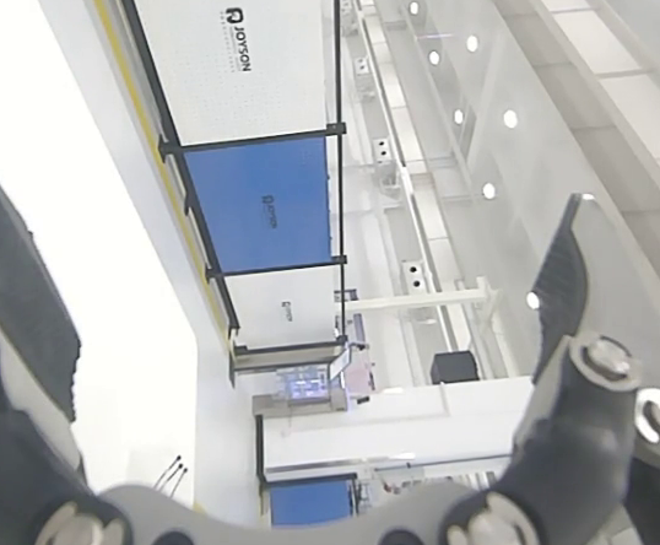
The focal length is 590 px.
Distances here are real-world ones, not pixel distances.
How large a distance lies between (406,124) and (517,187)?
64.62 inches

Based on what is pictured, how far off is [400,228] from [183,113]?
150.00 inches

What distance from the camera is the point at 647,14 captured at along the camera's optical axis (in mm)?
3936

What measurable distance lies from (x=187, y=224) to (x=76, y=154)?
2690 millimetres

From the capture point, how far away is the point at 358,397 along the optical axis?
428.5 centimetres

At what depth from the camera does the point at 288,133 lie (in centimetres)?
264.6

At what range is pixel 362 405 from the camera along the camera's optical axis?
423.6 centimetres

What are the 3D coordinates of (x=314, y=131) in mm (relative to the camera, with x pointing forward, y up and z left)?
(2634, 661, 70)

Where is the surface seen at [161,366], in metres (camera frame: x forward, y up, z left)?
(0.815, -0.130, 0.237)

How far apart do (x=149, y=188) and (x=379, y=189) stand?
3.745 m

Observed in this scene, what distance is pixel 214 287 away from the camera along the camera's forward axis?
3.663m

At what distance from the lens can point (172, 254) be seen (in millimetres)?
3014

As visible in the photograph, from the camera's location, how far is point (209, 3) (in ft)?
6.820

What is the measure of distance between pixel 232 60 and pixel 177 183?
83.6 centimetres

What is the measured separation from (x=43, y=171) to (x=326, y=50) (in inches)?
81.35

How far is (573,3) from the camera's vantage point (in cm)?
433.5

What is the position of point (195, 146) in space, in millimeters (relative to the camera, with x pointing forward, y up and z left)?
(2658, 601, 650)

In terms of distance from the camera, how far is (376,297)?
5688 millimetres
